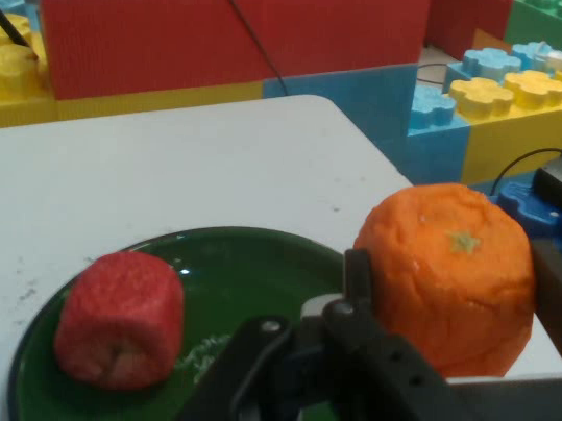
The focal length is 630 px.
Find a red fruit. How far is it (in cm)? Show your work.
Pixel: (119, 320)
Edges: (105, 388), (141, 252)
Size in pixels = √((141 − 105)² + (388 − 252)²) = 141 px
Actual size ≈ 8.0 cm
Depth = focal length × actual size ÷ size in pixels = 630 × 8.0 ÷ 141 = 35.7 cm
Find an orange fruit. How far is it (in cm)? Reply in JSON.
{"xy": [449, 273], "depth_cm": 16.3}
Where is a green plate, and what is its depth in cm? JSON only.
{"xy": [250, 269], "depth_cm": 45.7}
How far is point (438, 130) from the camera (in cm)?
123.9
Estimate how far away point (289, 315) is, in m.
0.431
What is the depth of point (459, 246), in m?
0.172
